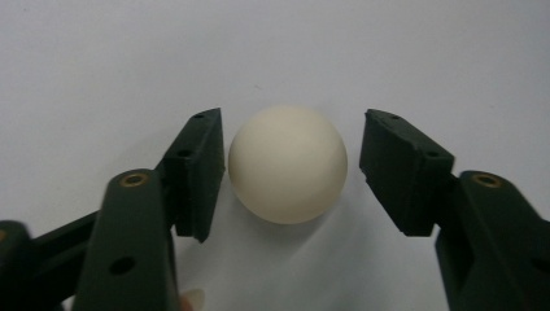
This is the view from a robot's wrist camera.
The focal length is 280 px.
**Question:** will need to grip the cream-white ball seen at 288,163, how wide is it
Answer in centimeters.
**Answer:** 3.5 centimetres

